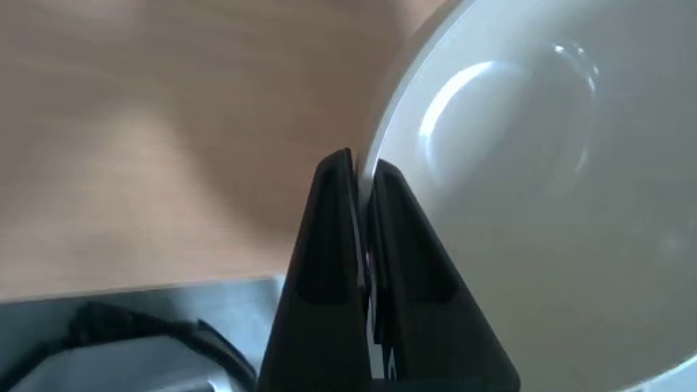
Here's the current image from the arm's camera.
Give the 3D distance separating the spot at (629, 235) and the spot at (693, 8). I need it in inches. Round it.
about 3 inches
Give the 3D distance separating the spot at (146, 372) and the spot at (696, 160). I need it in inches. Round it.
about 28 inches
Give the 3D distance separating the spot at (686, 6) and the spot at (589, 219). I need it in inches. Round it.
about 3 inches
